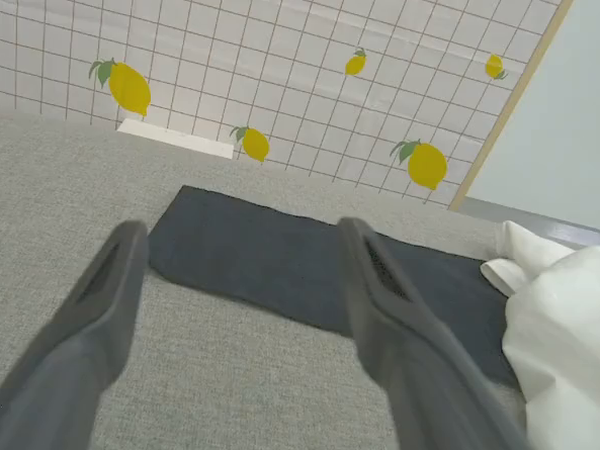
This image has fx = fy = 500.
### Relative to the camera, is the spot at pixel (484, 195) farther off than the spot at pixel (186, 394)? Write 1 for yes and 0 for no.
1

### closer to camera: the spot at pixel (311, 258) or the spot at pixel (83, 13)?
That's the spot at pixel (311, 258).

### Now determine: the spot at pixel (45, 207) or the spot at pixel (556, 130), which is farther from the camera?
The farther one is the spot at pixel (556, 130).

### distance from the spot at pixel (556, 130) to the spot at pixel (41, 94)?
Estimated: 1.111 m.

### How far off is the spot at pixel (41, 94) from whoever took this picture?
Around 0.879 m.

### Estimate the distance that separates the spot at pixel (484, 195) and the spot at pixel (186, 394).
It comes to 1.181 m.

